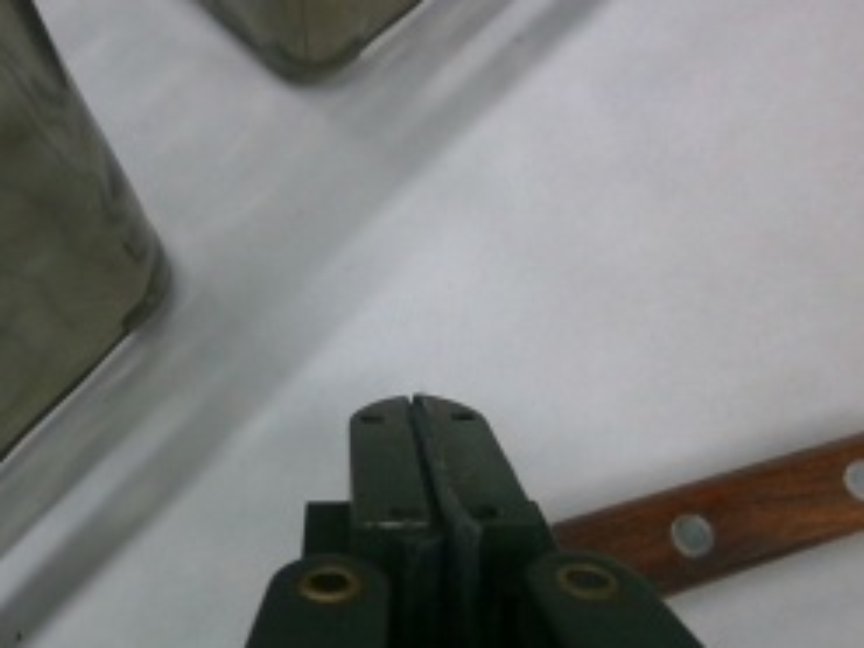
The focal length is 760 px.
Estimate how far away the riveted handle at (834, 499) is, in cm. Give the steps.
Actual span ~ 1.3 cm
Edges: (819, 448), (845, 535)
Span in the image = sqrt((845 - 819)**2 + (535 - 448)**2) = 91 px
Distance = focal length * actual span / span in the image = 760 * 1.3 / 91 = 10.9 cm
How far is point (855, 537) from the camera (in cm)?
11.5
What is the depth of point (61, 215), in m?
0.093
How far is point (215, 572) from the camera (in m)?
0.118
